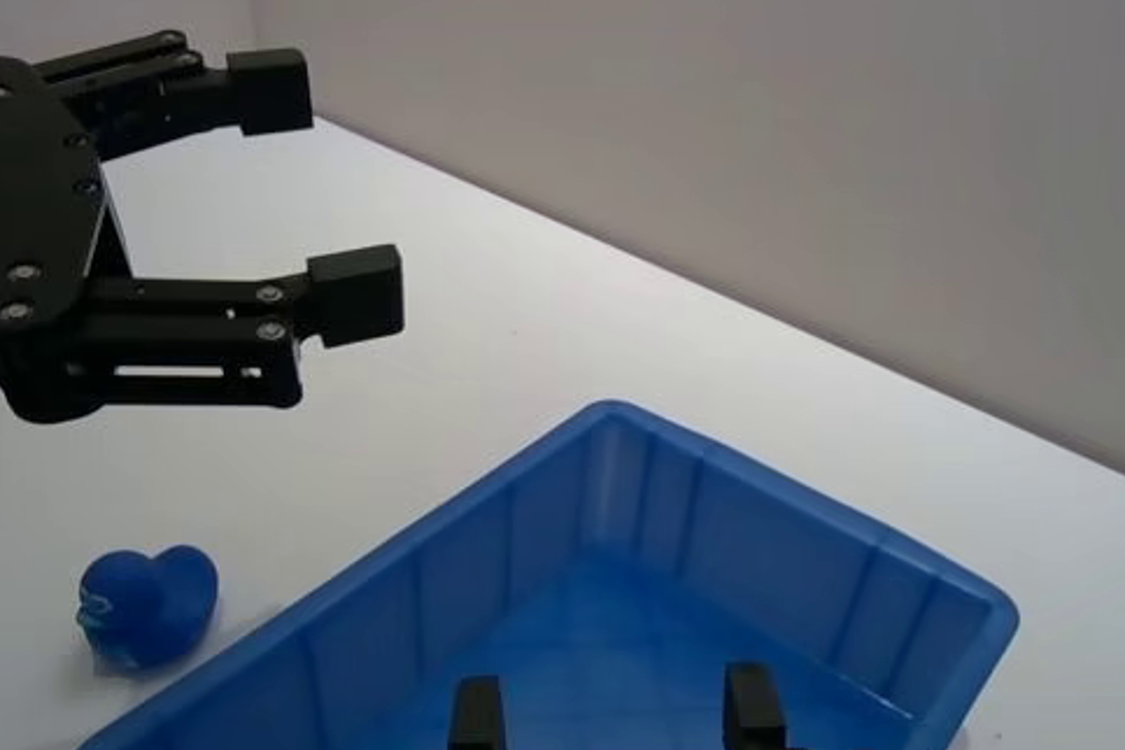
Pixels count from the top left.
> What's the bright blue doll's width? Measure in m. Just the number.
0.048
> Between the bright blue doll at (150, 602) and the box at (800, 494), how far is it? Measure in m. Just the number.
0.244
